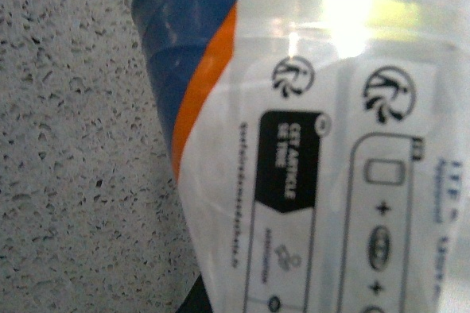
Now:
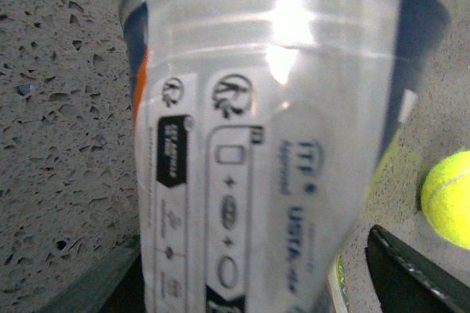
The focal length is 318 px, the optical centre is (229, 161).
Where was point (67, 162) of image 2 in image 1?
[19, 251]
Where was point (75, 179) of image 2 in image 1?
[25, 265]
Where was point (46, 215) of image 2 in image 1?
out of view
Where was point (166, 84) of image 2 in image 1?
moved
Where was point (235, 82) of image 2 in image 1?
moved
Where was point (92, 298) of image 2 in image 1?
on the gripper
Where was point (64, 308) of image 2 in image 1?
on the gripper
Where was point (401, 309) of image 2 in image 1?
on the gripper
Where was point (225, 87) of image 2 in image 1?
moved
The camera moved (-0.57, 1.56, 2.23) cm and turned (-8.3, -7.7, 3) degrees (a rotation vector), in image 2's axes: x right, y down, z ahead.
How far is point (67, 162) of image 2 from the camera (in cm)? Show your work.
Same point in image 1: (19, 251)
Lens distortion: small
Corrected for the turn = (19, 251) rotated by (8.3, 7.7, -3) degrees = (84, 207)
Shift in y = 207 - 162 = 45 px
Pixels from centre = 207 - 161 = 46 px
Depth = (focal length * move down - pixels from centre * move ahead) / shift = (318 * 1.56 - 46 * 2.23) / 45 = (496.08 - 102.58) / 45 = 393.5 / 45 = 8.7 cm
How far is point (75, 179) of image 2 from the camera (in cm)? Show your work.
Same point in image 1: (25, 265)
Lens distortion: small
Corrected for the turn = (25, 265) rotated by (8.3, 7.7, -3) degrees = (91, 219)
Shift in y = 219 - 179 = 40 px
Pixels from centre = 219 - 161 = 58 px
Depth = (focal length * move down - pixels from centre * move ahead) / shift = (318 * 1.56 - 58 * 2.23) / 40 = (496.08 - 129.34) / 40 = 366.74 / 40 = 9.2 cm
